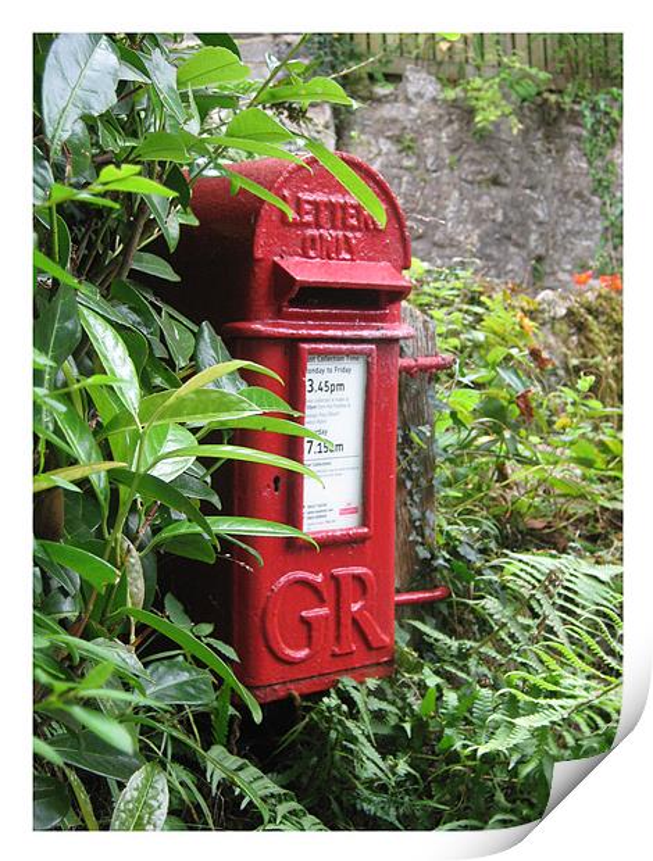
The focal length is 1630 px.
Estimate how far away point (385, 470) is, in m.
1.63
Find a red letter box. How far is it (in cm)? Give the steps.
Position in the image: (338, 393)
Edges: (292, 164), (321, 685)
Size in pixels = √((321 - 292)² + (685 - 164)²) = 522 px
Physical size ≈ 50.0 cm
Distance from the camera = focal length · physical size / size in pixels = 1630 · 50.0 / 522 = 156.1 cm
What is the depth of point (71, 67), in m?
1.18
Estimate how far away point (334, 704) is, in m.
1.58
